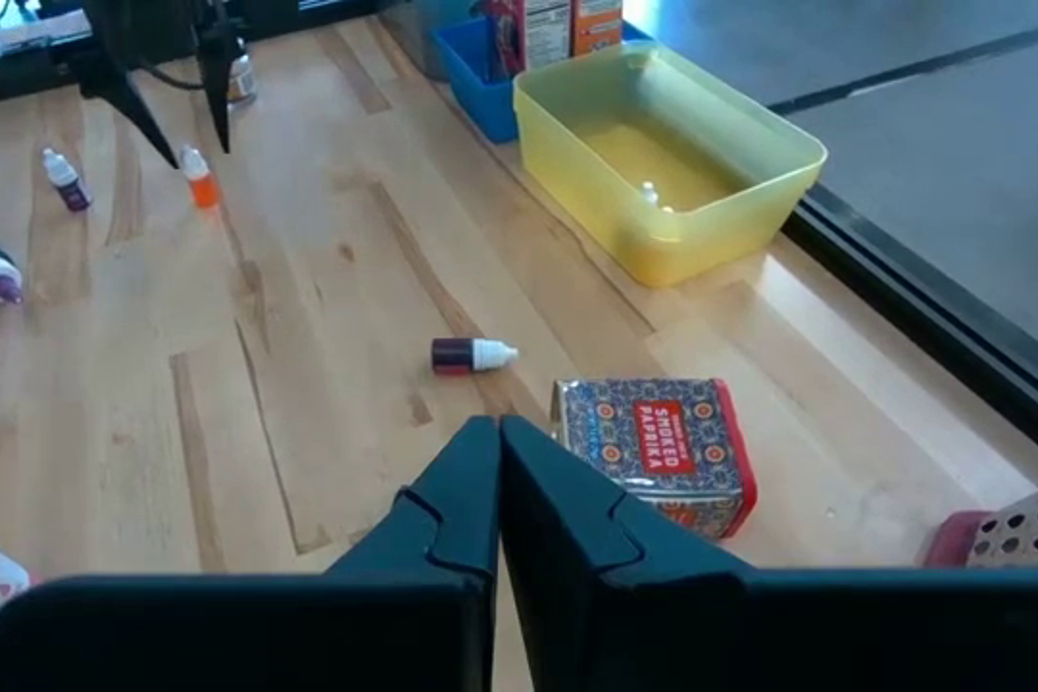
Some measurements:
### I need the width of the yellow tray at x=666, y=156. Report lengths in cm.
It measures about 20.8 centimetres.

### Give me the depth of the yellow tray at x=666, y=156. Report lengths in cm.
Estimated at 48.3 centimetres.

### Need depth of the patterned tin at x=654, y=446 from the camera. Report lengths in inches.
Around 10.9 inches.

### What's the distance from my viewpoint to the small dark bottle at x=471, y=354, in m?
It's roughly 0.352 metres from the lens.

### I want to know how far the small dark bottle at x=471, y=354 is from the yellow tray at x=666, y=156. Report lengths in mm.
My estimate is 254 millimetres.

